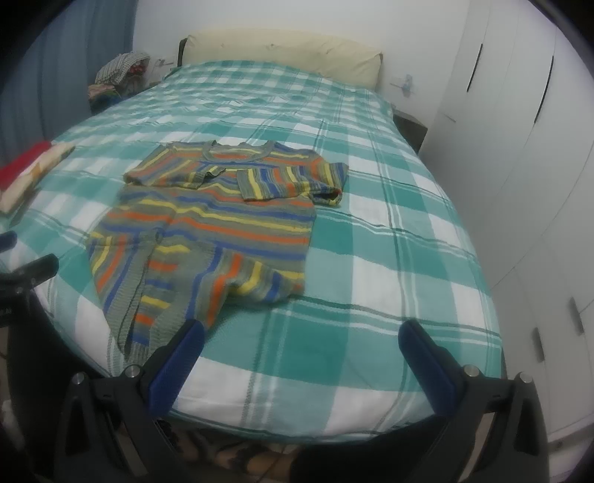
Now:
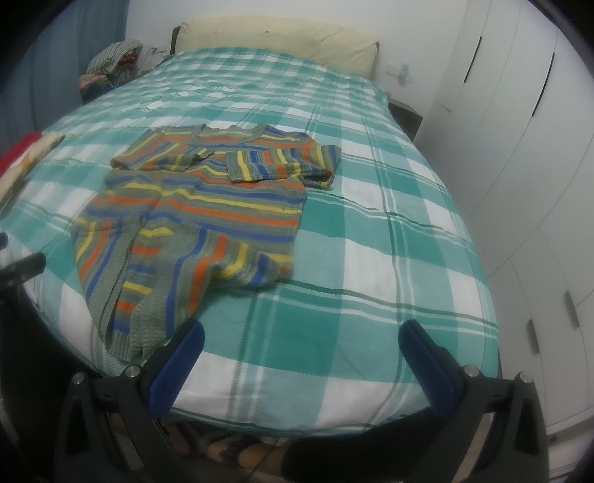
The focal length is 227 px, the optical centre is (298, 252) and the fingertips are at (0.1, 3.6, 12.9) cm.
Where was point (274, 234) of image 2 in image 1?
[286, 252]
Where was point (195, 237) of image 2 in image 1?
[211, 254]
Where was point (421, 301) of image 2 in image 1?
[425, 313]
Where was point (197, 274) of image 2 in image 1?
[214, 291]
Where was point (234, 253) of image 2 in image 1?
[249, 271]
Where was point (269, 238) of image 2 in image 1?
[281, 256]
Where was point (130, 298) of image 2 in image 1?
[148, 312]
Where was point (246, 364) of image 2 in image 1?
[260, 374]
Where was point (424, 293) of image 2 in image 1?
[428, 306]
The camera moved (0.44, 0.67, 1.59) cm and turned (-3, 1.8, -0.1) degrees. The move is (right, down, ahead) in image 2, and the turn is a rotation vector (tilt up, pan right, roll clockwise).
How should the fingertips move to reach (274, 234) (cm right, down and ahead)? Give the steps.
Same point in image 1: (286, 252)
Lens distortion: small
With the camera's turn undone = (286, 252) rotated by (3, -1.8, 0.1) degrees = (279, 240)
Parallax in y = 240 - 234 = 6 px, too small to triangulate
Depth by eye ≈ 27.6 cm
Right of the camera = (x - centre x) * depth / focal length = (274 - 298) * 27.6 / 227 = -2.9 cm
Down from the camera = (y - centre y) * depth / focal length = (234 - 252) * 27.6 / 227 = -2.2 cm
Offset = (right, down, depth) - fingertips = (-2.9, -2.2, 27.6) - (0.1, 3.6, 12.9) = (-3.0, -5.8, 14.7) cm
Is that point where the fingertips would close? no
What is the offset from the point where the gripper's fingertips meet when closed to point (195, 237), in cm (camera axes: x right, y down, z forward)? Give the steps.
Same point in image 1: (211, 254)
Lens distortion: small
With the camera's turn undone = (211, 254) rotated by (3, -1.8, 0.1) degrees = (203, 242)
Parallax in x = 203 - 195 = 8 px, too small to triangulate
Depth by eye ≈ 24.5 cm
Right of the camera ≈ -12.0 cm
Down from the camera ≈ -1.8 cm
Offset = (right, down, depth) - fingertips = (-12.0, -1.8, 24.5) - (0.1, 3.6, 12.9) = (-12.1, -5.4, 11.6) cm
Is that point where the fingertips would close? no
